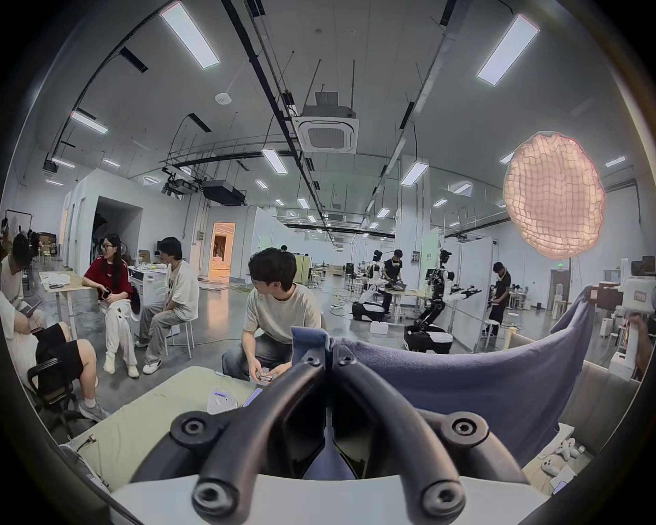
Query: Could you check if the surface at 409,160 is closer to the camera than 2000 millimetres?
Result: No.
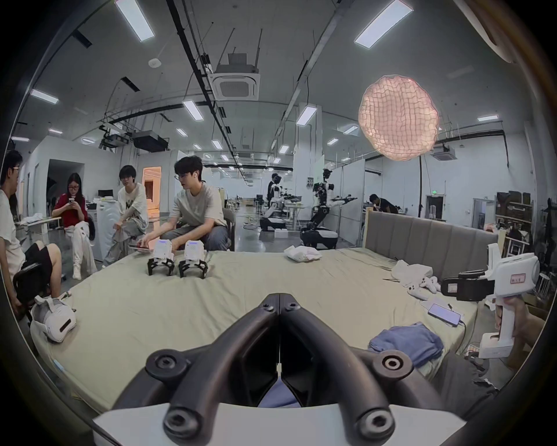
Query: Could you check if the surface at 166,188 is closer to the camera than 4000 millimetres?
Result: No.
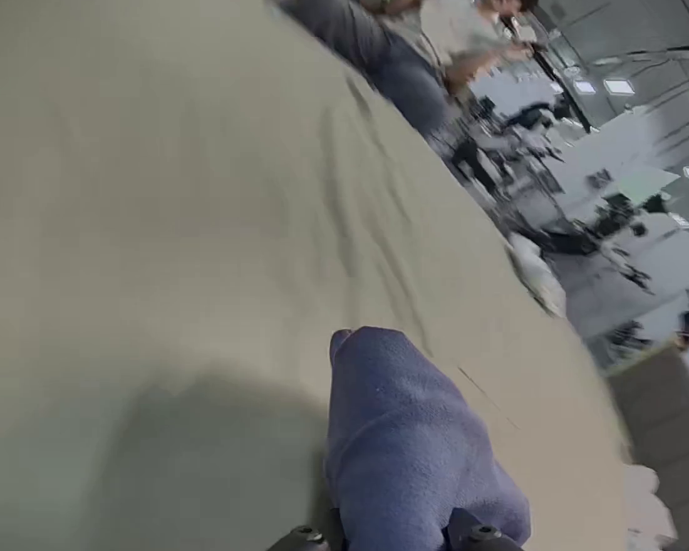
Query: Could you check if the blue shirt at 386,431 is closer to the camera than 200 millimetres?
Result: Yes.
